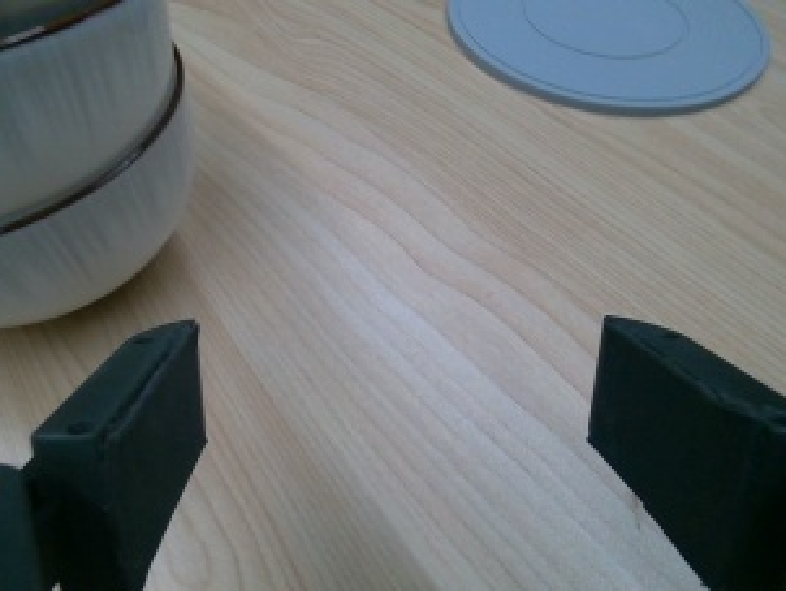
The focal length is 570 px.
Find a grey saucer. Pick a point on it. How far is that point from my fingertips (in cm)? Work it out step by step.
Where the fingertips would meet: pixel (395, 345), depth ≈ 11.2 cm
Grey saucer: pixel (636, 58), depth ≈ 26.9 cm
Ahead = object depth - fingertip depth = 26.9 - 11.2 = 15.7 cm
Right of the fingertips ≈ 12.8 cm
Down from the fingertips ≈ -12.8 cm
Straight-line distance = sqrt(ahead^2 + right^2 + down^2) = sqrt(15.7^2 + 12.8^2 + (-12.8)^2) = 24.0 cm
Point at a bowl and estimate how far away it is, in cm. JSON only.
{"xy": [11, 274], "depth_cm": 13.4}
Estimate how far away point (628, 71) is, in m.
0.264
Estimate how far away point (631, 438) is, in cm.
9.0
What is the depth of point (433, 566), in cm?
14.6
